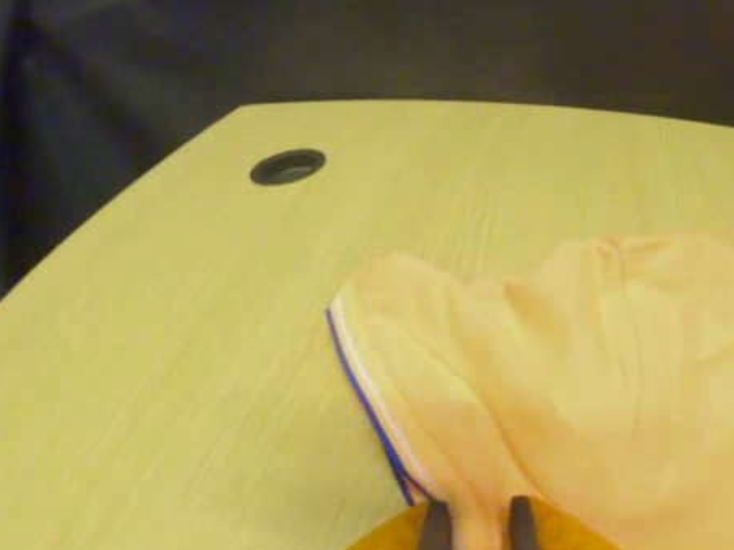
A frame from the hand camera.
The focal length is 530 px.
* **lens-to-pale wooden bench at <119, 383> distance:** 24.5 centimeters
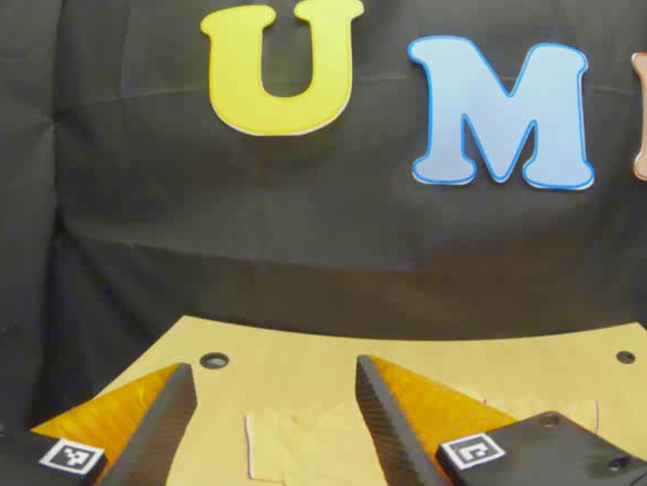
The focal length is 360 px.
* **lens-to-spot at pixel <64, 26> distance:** 67.5 centimeters
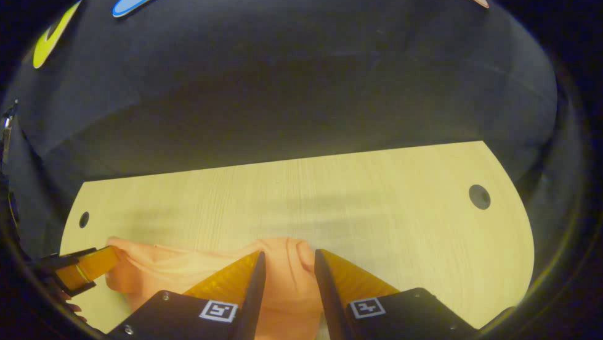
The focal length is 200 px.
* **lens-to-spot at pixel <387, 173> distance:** 32.1 centimeters
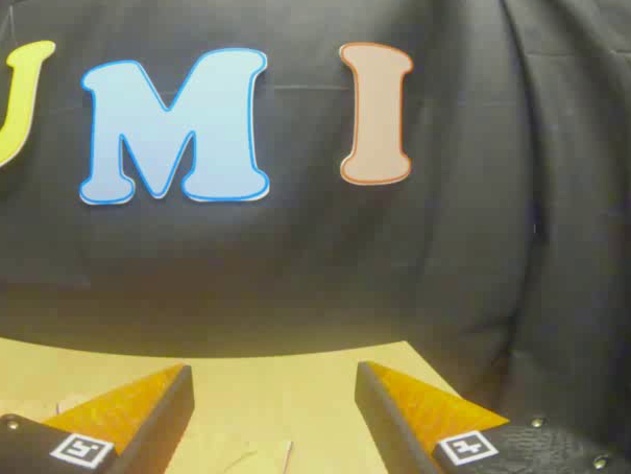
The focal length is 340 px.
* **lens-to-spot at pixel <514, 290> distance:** 63.7 centimeters
